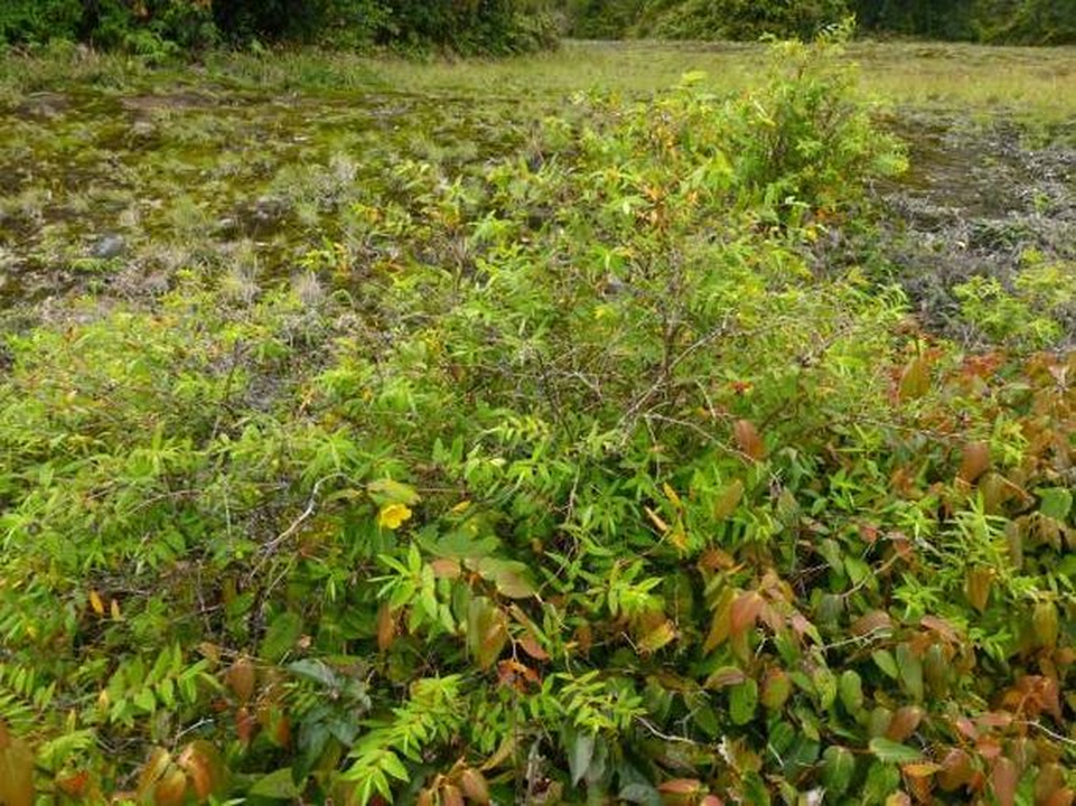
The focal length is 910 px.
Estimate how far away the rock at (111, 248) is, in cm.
531.2
